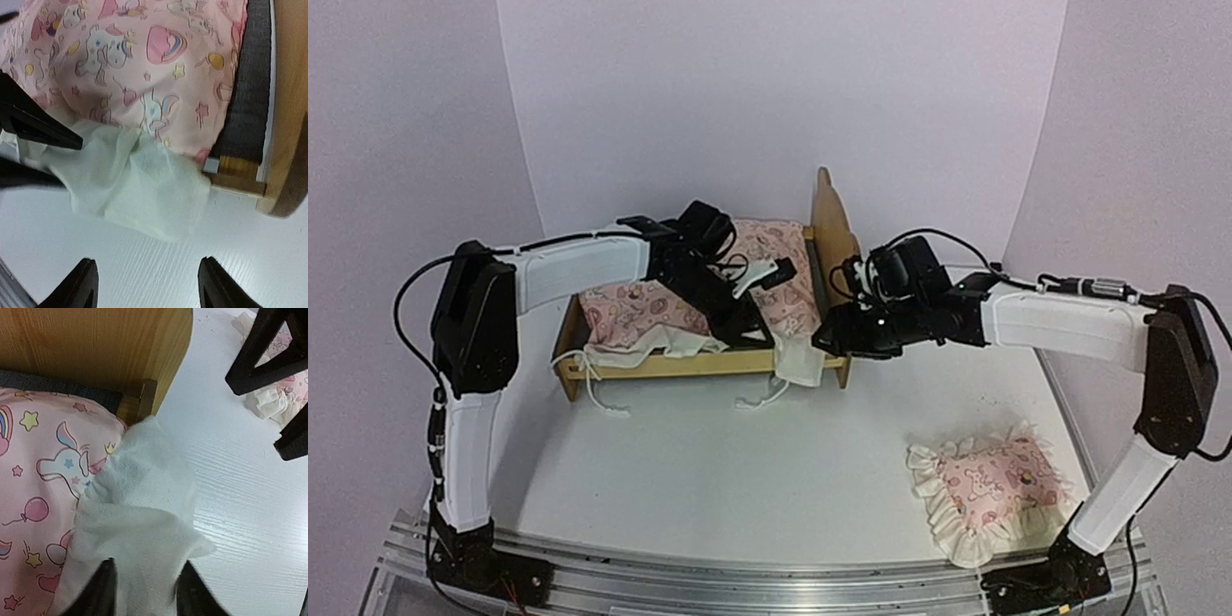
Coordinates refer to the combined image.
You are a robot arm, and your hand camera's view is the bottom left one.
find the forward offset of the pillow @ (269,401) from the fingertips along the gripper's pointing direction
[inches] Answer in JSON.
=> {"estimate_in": 9.2}
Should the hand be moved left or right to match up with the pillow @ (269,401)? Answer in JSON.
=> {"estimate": "right"}
